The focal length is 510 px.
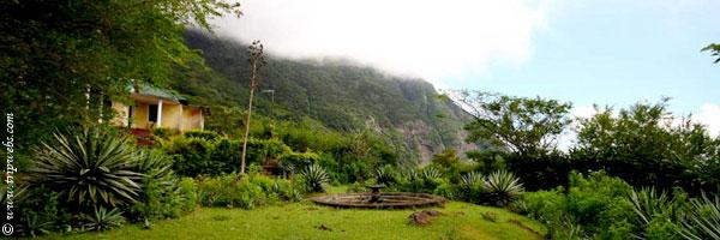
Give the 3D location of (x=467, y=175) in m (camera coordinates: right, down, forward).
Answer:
(5.03, 2.61, 23.80)

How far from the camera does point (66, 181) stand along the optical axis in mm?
10562

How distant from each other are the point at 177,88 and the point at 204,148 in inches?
1377

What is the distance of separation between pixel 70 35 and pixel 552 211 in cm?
1097

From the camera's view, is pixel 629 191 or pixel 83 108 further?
pixel 629 191

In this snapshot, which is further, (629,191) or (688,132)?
(688,132)

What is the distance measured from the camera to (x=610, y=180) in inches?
472

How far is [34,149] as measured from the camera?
8008 mm

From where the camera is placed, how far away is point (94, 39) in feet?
24.0

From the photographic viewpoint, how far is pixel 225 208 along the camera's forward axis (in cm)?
1553

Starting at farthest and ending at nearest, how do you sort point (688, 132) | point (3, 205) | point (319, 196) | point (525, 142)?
point (525, 142) > point (688, 132) > point (319, 196) > point (3, 205)

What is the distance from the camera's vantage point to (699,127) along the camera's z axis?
989 inches

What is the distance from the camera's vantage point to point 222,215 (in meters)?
13.5

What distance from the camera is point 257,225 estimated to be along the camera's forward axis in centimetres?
1213

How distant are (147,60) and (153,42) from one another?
1.61 feet

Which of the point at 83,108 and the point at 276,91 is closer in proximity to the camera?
the point at 83,108

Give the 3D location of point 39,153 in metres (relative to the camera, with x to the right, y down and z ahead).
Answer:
(-6.53, 0.67, 10.34)

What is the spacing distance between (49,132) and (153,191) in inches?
184

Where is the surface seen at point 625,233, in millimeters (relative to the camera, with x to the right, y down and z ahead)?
(4232, 1806, 8094)

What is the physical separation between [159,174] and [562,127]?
85.4 feet

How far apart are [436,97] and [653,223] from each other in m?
30.8

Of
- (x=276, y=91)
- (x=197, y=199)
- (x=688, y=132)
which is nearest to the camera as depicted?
(x=197, y=199)

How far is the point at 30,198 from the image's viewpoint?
33.0 feet
